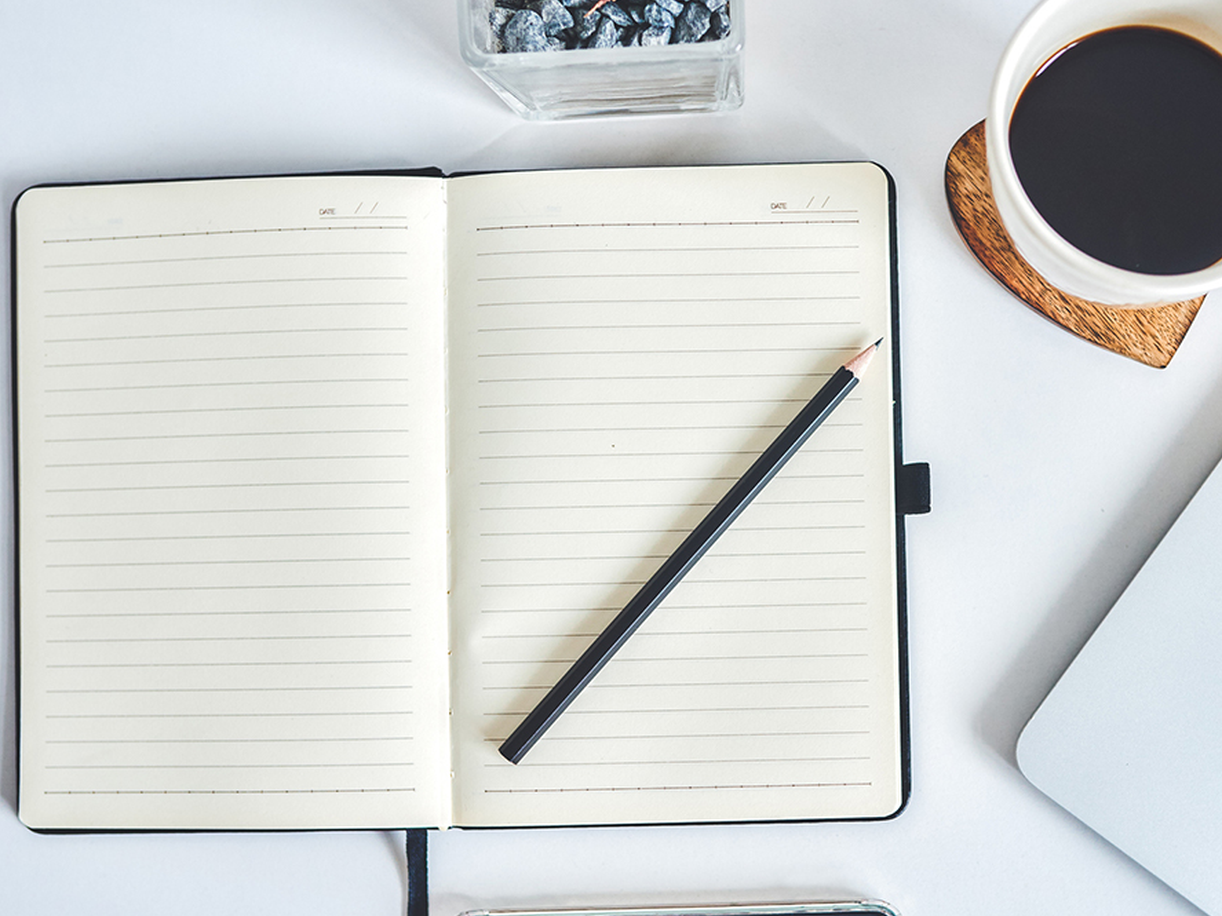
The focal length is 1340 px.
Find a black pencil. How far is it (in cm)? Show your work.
Pixel: (685, 557)
Opposite edges: (503, 758), (878, 340)
Size in pixels = sqrt((878 - 503)**2 + (758 - 340)**2) = 562 px
True size ~ 17.8 cm
Distance = focal length * true size / size in pixels = 1340 * 17.8 / 562 = 42.4 cm
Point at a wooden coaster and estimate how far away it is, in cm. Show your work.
Pixel: (1035, 288)
Opposite edges: (947, 182), (1167, 362)
Size in pixels = sqrt((1167 - 947)**2 + (362 - 182)**2) = 284 px
True size ~ 9.3 cm
Distance = focal length * true size / size in pixels = 1340 * 9.3 / 284 = 43.9 cm
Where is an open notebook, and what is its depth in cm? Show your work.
Pixel: (453, 499)
Opposite edges: (22, 514), (893, 484)
Size in pixels = sqrt((893 - 22)**2 + (514 - 484)**2) = 872 px
True size ~ 28.3 cm
Distance = focal length * true size / size in pixels = 1340 * 28.3 / 872 = 43.5 cm
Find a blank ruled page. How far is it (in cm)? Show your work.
Pixel: (639, 456)
Opposite edges: (657, 171), (685, 818)
Size in pixels = sqrt((685 - 657)**2 + (818 - 171)**2) = 648 px
True size ~ 21.0 cm
Distance = focal length * true size / size in pixels = 1340 * 21.0 / 648 = 43.4 cm
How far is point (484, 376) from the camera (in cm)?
43.4
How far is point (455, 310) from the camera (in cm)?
43.5
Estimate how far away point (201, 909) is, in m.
0.454
